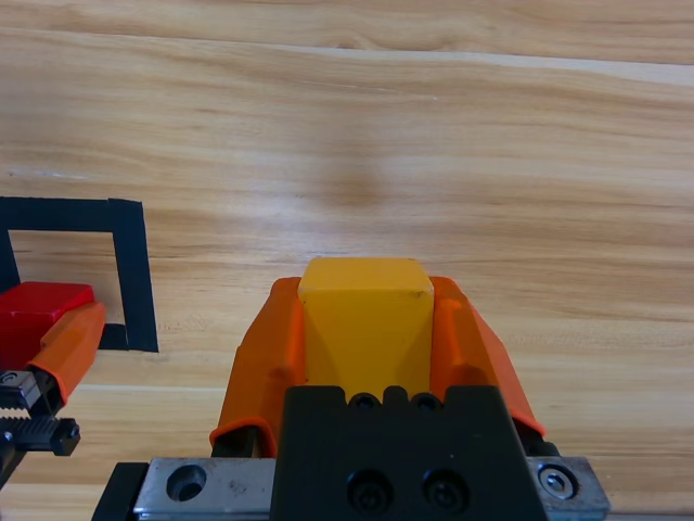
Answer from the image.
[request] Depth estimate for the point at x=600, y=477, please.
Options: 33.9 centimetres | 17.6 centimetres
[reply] 33.9 centimetres
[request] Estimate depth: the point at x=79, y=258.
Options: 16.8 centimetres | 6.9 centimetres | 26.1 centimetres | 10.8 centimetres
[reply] 26.1 centimetres
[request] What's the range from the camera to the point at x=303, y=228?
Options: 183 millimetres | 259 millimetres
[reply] 259 millimetres
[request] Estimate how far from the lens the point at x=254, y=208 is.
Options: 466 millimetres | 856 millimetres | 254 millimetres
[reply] 254 millimetres
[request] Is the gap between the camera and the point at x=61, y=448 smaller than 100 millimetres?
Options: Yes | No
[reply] No
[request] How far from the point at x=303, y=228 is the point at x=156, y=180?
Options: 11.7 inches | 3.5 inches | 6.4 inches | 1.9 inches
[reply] 3.5 inches
